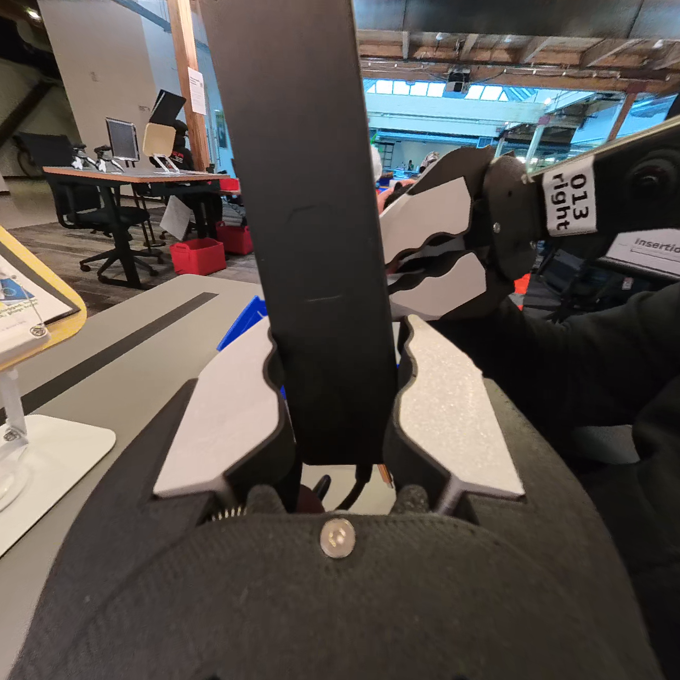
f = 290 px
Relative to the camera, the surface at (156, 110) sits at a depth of 2.1 metres.
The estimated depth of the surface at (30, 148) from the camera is 2.1 metres.
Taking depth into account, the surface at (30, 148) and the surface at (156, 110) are 1.0 metres apart.
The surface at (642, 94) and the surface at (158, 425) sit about 8.4 metres from each other.
